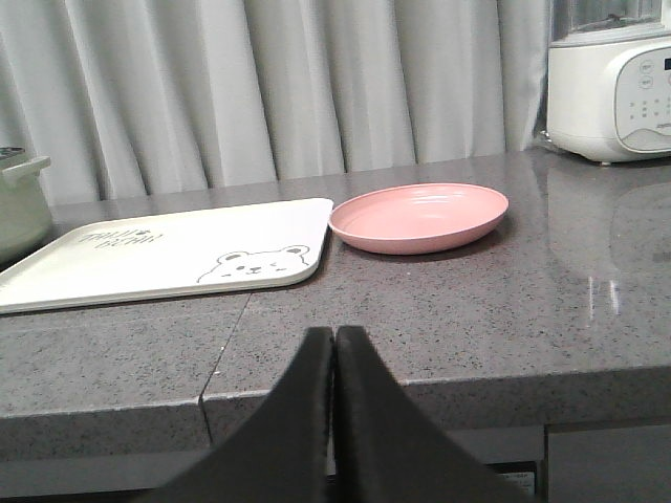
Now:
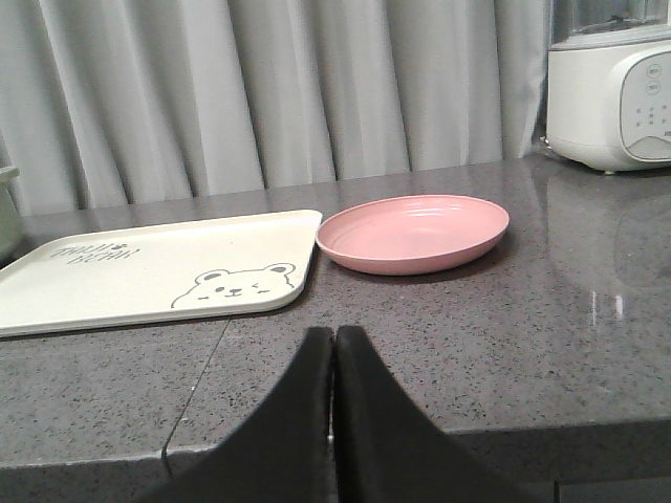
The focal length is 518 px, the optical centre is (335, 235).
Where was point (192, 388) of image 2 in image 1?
[221, 348]
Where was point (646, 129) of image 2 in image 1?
[639, 122]
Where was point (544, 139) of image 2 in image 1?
[545, 133]
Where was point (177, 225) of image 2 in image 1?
[197, 213]
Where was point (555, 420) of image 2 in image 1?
[542, 369]
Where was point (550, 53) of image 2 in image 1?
[551, 50]
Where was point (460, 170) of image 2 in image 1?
[464, 162]
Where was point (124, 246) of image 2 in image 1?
[147, 232]
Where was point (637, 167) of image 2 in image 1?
[632, 158]
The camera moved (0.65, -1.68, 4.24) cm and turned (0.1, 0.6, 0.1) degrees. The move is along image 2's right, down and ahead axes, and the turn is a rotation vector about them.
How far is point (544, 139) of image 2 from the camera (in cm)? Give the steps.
Same point in image 1: (545, 133)
Lens distortion: small
Corrected for the turn = (545, 133) rotated by (-0.1, -0.6, -0.1) degrees = (538, 134)
Shift in x = 538 - 544 = -6 px, too small to triangulate
Depth by eye ≈ 84.2 cm
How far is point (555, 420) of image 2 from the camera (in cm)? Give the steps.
Same point in image 1: (542, 369)
Lens distortion: small
Corrected for the turn = (542, 369) rotated by (-0.1, -0.6, -0.1) degrees = (536, 369)
Shift in y = 369 - 420 = -51 px
Pixels from centre = 369 - 235 = 134 px
Depth = (focal length × move down - pixels from centre × move ahead) / shift = (518 × (-1.68) - 134 × 4.24) / (-51) = (-870.24 - 568.16) / (-51) = -1438.4 / (-51) = 28.2 cm
